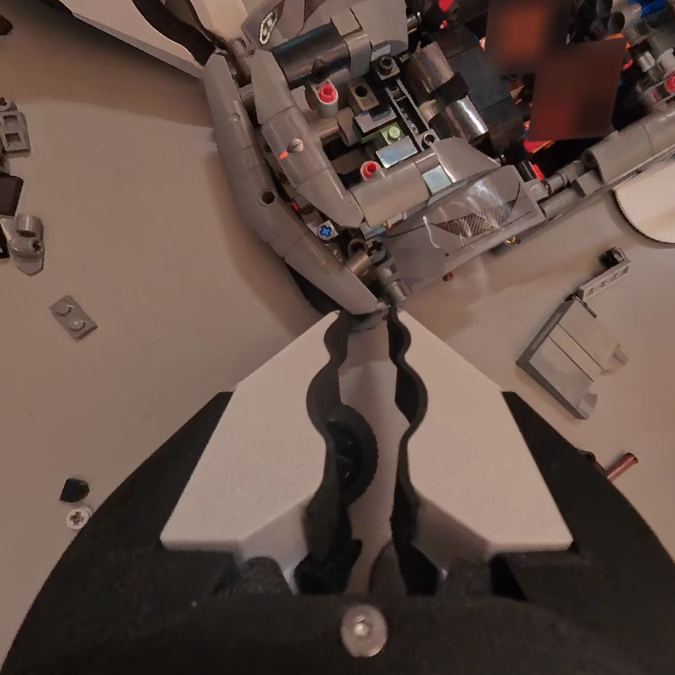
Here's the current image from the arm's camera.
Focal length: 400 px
Which one's nearer, point 329,445 or point 342,36? point 329,445
Give me the depth of point 278,148. (in centimeters) 14.0 centimeters
Depth check: is point 162,91 in front of point 382,161 from the camera's point of view? no
Estimate the camera's range to point 509,291. (in centimeters) 19.0 centimeters
Please report the distance between the lens and point 671,263. (in centimeters) 20.0 centimeters
Between point 329,445 and point 671,263, how far is it? (in centimeters) 22.3 centimeters
How much is the distance from point 162,91 to point 382,161? (in centimeters) 11.6 centimeters
Could you tell me how far apart point 342,36 and point 509,291 really are? (in centimeters) 12.5 centimeters
